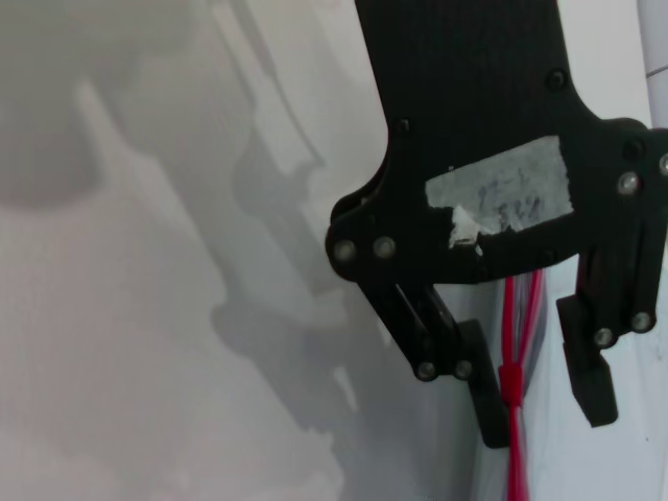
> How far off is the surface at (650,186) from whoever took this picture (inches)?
roughly 6.7 in
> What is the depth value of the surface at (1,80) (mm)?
roughly 181 mm
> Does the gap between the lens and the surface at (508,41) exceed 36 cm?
no
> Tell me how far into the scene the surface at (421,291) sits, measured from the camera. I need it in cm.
roughly 19.5 cm
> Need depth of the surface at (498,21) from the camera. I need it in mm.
roughly 156 mm
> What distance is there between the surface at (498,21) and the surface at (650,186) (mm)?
roughly 61 mm
